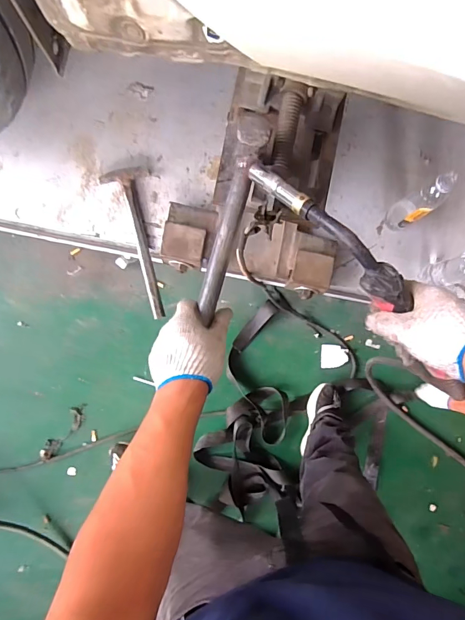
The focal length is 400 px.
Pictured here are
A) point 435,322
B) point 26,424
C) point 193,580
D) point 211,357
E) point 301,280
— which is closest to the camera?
point 435,322

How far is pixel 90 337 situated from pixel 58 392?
203 mm

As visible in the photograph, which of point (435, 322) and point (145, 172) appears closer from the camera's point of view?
point (435, 322)

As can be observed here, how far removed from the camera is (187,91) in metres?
0.89

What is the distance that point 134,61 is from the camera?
2.796 ft

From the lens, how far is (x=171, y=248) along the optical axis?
78.9 centimetres

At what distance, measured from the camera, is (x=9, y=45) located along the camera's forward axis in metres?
0.53

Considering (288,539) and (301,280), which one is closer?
(288,539)

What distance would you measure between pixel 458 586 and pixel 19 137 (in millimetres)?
1810

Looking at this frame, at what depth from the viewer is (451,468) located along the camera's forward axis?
129.2 centimetres

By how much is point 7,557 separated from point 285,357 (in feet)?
3.46

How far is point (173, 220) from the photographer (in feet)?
2.70

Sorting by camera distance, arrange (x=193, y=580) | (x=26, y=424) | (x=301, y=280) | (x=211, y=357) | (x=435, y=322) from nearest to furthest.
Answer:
(x=435, y=322) → (x=211, y=357) → (x=193, y=580) → (x=301, y=280) → (x=26, y=424)

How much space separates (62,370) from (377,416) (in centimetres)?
105.9

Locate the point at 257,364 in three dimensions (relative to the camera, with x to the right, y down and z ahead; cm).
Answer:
(8.7, 18.9, 134.4)

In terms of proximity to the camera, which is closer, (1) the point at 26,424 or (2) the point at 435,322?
(2) the point at 435,322

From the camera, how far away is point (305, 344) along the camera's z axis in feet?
4.47

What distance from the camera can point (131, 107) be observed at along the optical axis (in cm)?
86.3

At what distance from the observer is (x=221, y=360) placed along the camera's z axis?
19.77 inches

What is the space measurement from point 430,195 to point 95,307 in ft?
3.37

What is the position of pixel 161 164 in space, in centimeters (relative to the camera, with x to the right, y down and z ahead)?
(-14.2, -29.2, 86.4)

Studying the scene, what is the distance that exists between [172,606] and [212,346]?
1.298ft

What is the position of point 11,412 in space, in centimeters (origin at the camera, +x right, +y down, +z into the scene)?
(-69.6, 33.1, 129.9)
